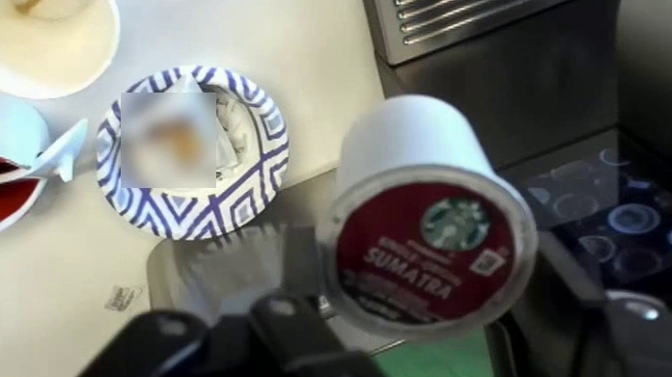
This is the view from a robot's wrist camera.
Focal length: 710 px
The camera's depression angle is 54 degrees.
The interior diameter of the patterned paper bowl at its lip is 0.137 m.
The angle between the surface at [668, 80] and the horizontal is 88 degrees.
